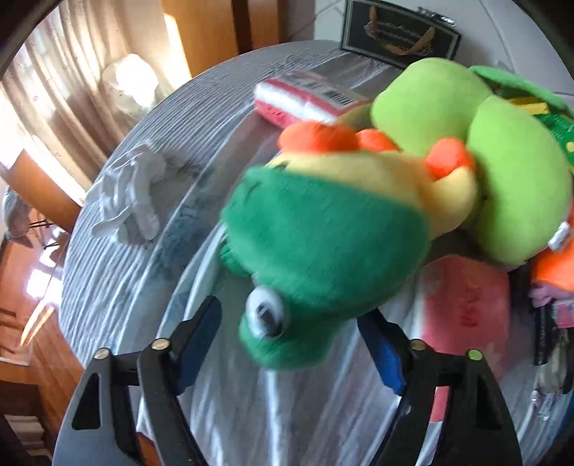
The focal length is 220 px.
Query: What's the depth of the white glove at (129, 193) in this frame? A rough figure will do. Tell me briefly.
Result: Somewhere near 185 mm.
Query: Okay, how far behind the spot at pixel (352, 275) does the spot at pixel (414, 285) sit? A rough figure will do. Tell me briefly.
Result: 95 mm.
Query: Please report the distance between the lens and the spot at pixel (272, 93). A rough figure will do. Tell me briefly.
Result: Looks like 206 mm.
